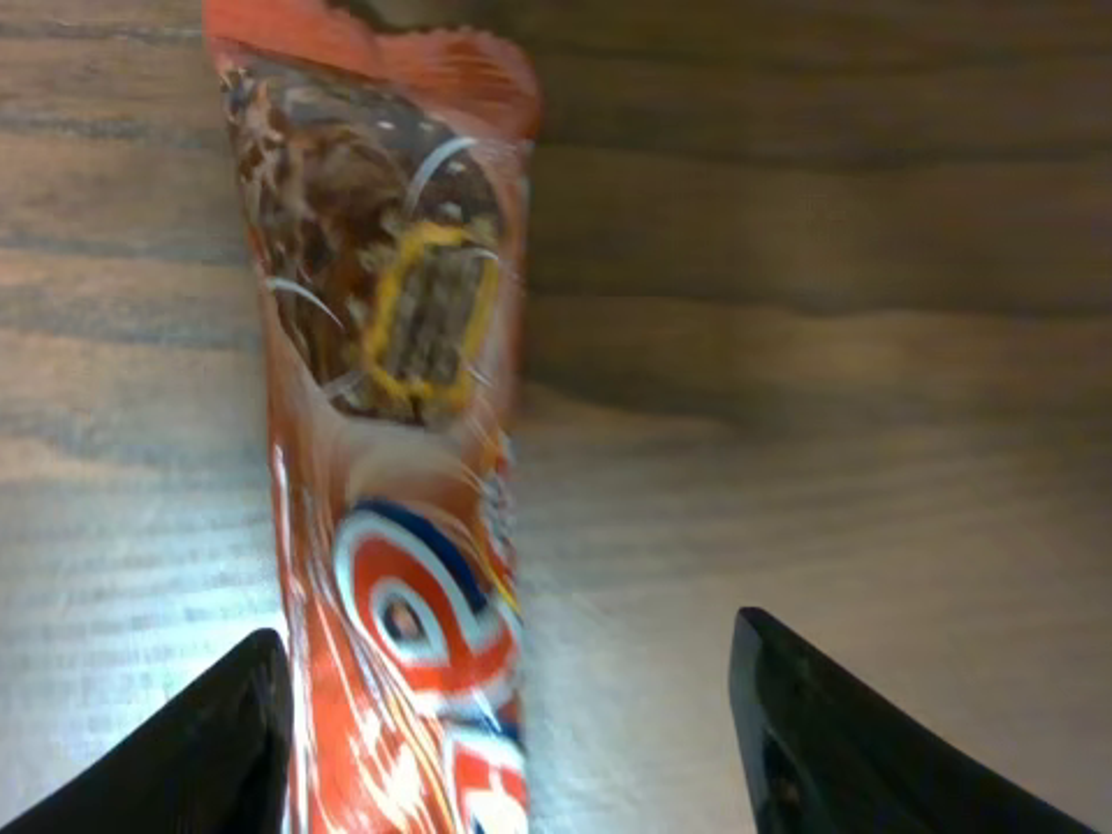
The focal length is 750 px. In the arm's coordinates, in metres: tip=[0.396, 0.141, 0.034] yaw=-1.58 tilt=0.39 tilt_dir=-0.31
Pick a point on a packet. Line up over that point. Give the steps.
Packet: at (383, 119)
Where the gripper would land: (479, 651)
Error right in the image ≈ -0.013 m
Error up in the image ≈ 0.076 m
Image right, in the arm's axes = (cos(yaw), sin(yaw)) = (cos(-1.58), sin(-1.58)) = (-0.009, -1.000)
Image up, in the arm's axes = (-sin(yaw), cos(yaw)) = (1.000, -0.009)
Move = error right × image right + error up × image up = -0.013 × (-0.009, -1.000) + 0.076 × (1.000, -0.009) = (0.076, 0.012) m
New position = tip + move = (0.396, 0.141) + (0.076, 0.012) = (0.472, 0.153) m
Distance to move = √(0.076² + 0.012²) = 0.077 m
Lined up before moving (within 0.02 m)? 0.077 ≥ 0.02, so no
